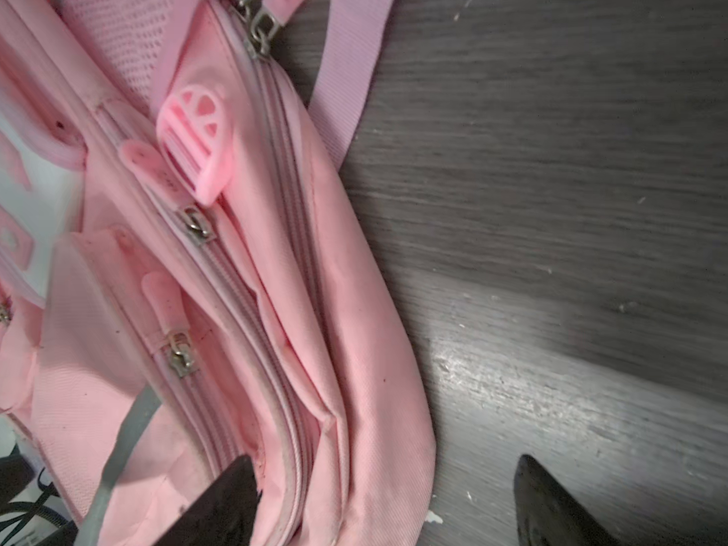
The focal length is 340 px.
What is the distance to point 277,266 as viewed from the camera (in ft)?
0.424

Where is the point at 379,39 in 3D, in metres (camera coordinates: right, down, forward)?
(0.006, -0.078, 0.122)

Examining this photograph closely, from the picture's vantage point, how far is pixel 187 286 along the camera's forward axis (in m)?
0.140

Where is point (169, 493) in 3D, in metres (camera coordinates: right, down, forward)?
(-0.089, 0.096, 0.162)

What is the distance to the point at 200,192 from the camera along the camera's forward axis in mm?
133

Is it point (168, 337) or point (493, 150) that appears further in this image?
point (168, 337)

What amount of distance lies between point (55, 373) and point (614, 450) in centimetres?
28.2

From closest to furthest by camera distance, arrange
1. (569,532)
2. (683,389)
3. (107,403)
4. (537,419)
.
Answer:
1. (569,532)
2. (683,389)
3. (537,419)
4. (107,403)

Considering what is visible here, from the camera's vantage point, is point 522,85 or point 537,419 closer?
point 522,85

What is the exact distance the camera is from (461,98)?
4.49 inches

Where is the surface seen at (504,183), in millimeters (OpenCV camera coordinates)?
(48, -29, 113)

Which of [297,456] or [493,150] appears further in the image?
[297,456]

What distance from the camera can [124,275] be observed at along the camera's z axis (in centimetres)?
14.5

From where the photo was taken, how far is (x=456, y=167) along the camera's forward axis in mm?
120

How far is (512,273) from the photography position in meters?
0.118

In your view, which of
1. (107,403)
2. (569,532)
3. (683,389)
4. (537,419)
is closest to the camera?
(569,532)

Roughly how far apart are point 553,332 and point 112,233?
182 millimetres

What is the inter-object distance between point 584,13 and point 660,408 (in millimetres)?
116

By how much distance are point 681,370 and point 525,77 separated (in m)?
0.099

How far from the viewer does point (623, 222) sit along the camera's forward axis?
9.8cm

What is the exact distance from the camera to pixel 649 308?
9.9 cm

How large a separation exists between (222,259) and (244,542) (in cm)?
9.0

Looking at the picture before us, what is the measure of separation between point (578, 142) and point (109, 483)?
229 millimetres
